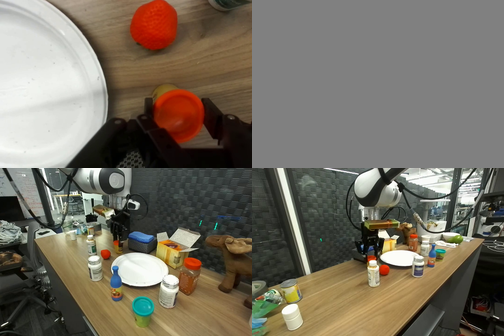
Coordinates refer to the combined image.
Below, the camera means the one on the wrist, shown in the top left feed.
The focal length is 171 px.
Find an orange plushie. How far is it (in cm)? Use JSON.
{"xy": [155, 25], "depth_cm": 14.7}
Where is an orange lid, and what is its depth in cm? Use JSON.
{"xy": [180, 116], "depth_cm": 15.6}
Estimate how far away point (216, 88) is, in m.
0.210
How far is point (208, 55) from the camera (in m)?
0.199
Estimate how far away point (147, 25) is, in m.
0.147
